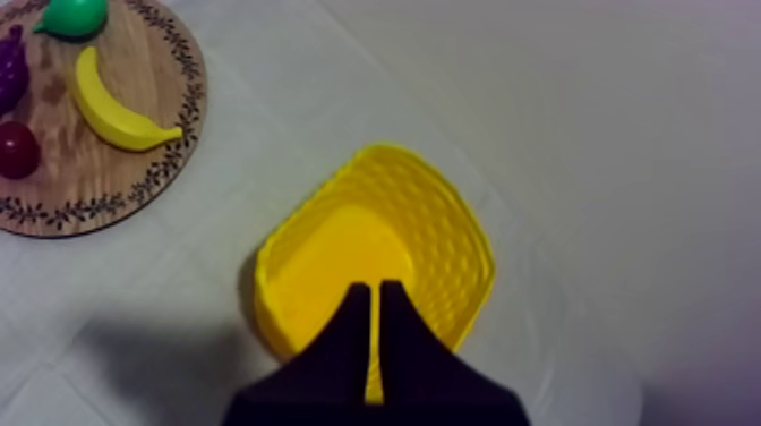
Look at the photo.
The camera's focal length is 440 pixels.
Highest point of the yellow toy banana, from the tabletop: 1.5 inches.
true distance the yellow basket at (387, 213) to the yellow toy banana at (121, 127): 11.2 inches.
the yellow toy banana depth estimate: 12.8 inches.
